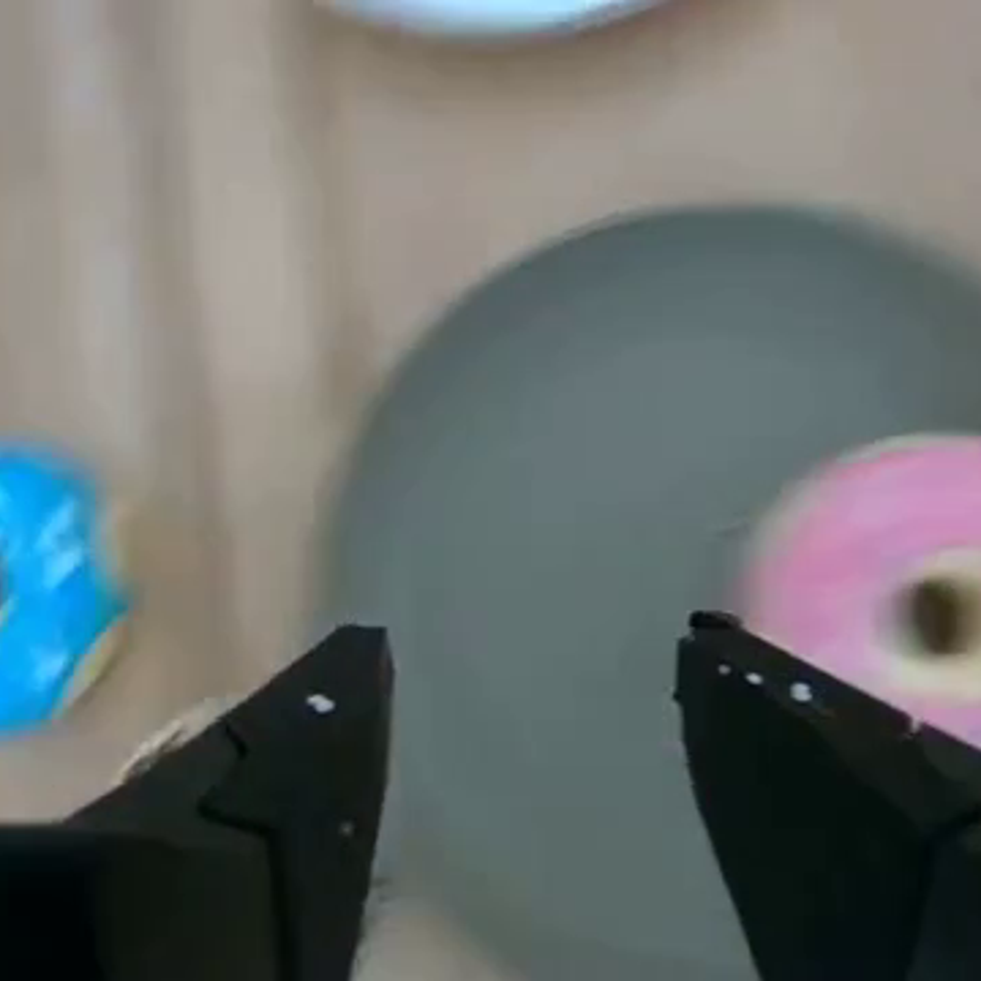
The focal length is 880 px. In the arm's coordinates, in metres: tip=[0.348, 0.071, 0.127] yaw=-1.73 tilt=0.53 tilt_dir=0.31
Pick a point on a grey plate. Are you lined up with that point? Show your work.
Grey plate: at (609, 467)
Where the gripper would land: (612, 616)
Error right in the picture ≈ -0.001 m
Error up in the picture ≈ 0.038 m
Picture right, in the arm's axes = (cos(yaw), sin(yaw)) = (cos(-1.73), sin(-1.73)) = (-0.159, -0.987)
Picture up, in the arm's axes = (-sin(yaw), cos(yaw)) = (0.987, -0.159)
Move = error right × picture right + error up × picture up = -0.001 × (-0.159, -0.987) + 0.038 × (0.987, -0.159) = (0.038, -0.005) m
Goal = tip + move = (0.348, 0.071) + (0.038, -0.005) = (0.386, 0.066) m
Length of the move = √(0.038² + (-0.005)²) = 0.038 m
Lined up (within 0.02 m)? 0.038 ≥ 0.02, so no
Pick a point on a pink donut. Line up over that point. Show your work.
Pink donut: at (949, 614)
Where the gripper would land: (612, 616)
Error right in the picture ≈ 0.073 m
Error up in the picture ≈ 0.002 m
Picture right, in the arm's axes = (cos(yaw), sin(yaw)) = (cos(-1.73), sin(-1.73)) = (-0.159, -0.987)
Picture up, in the arm's axes = (-sin(yaw), cos(yaw)) = (0.987, -0.159)
Move = error right × picture right + error up × picture up = 0.073 × (-0.159, -0.987) + 0.002 × (0.987, -0.159) = (-0.010, -0.072) m
Goal = tip + move = (0.348, 0.071) + (-0.010, -0.072) = (0.338, -0.001) m
Length of the move = √((-0.010)² + (-0.072)²) = 0.073 m
Lined up before moving (within 0.02 m)? 0.073 ≥ 0.02, so no
